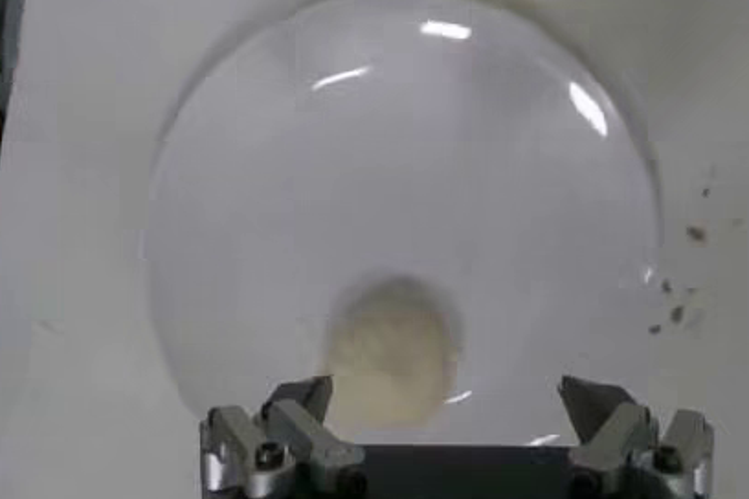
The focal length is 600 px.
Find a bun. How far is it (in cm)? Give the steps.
Pixel: (393, 353)
Opposite edges: (384, 284), (395, 426)
Size in the image = √((395 − 384)² + (426 − 284)²) = 142 px
Real size ≈ 9.3 cm
Distance = focal length × real size ÷ size in the image = 600 × 9.3 ÷ 142 = 39.3 cm
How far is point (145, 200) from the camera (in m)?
0.347
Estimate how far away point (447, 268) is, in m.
0.390
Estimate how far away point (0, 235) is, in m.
0.358
